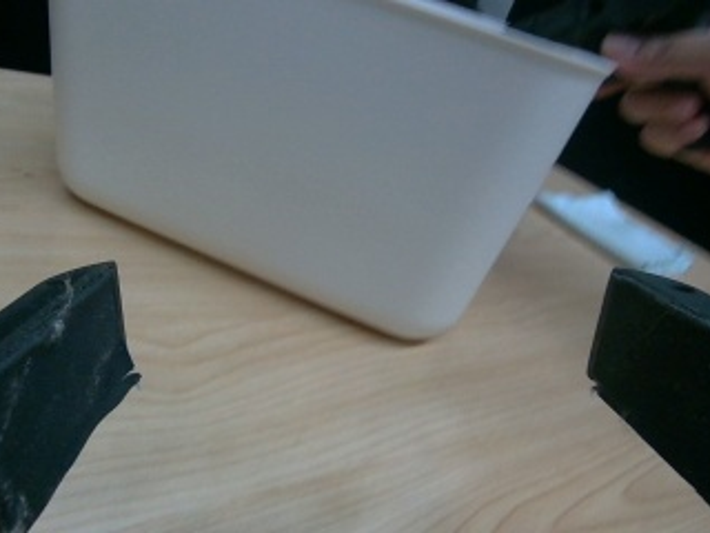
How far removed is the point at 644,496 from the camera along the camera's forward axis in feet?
0.726

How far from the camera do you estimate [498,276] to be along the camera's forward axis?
359mm

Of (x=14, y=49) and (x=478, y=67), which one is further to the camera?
(x=14, y=49)

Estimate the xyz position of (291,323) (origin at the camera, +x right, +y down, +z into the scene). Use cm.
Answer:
(-3.2, 2.8, 24.0)

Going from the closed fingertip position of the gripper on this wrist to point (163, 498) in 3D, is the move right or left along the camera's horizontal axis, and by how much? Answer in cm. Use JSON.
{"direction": "left", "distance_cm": 6.0}

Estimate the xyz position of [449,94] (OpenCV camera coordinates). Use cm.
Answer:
(3.7, -6.8, 19.5)

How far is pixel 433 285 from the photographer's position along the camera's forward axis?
0.773ft

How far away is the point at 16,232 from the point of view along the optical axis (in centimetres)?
22.9

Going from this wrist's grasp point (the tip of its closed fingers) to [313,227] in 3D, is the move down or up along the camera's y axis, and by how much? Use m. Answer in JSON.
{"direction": "up", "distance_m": 0.026}

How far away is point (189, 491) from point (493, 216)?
0.539 feet

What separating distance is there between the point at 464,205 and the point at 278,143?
3.45 inches

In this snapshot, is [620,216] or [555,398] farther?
[620,216]

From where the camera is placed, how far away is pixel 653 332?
8.1 cm

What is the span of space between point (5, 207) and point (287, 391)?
0.184 meters

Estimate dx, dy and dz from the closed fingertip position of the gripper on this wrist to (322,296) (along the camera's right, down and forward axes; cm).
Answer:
(-1.7, 0.8, 13.5)

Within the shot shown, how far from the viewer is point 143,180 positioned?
0.793 feet

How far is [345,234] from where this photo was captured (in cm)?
23.1

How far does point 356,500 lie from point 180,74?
0.633 feet

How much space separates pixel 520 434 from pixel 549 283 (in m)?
0.177

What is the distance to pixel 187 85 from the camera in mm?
215

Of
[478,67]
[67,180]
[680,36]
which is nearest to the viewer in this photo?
[478,67]

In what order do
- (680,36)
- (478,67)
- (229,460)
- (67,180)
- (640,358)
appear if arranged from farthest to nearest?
(680,36) > (67,180) > (478,67) > (229,460) > (640,358)

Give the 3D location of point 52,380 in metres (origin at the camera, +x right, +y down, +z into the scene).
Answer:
(-0.044, 0.017, 0.066)

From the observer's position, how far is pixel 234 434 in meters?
0.176

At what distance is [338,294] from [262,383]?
6.4 cm

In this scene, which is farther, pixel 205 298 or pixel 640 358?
pixel 205 298

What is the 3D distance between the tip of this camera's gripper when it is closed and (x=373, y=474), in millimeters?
99
